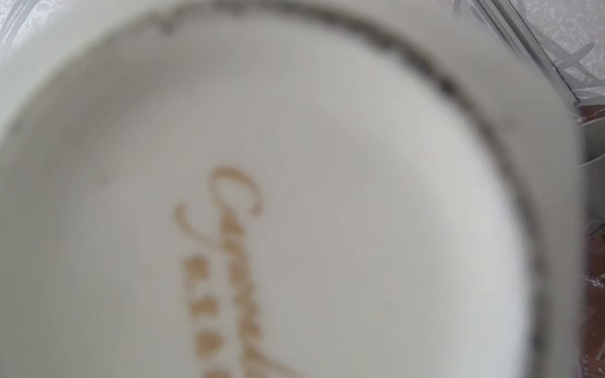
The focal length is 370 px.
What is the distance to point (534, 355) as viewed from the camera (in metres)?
0.070

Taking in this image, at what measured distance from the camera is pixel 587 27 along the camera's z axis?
65.2 cm

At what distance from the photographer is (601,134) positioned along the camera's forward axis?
0.484m

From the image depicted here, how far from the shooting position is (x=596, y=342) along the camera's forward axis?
0.412 meters

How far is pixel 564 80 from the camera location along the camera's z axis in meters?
0.764
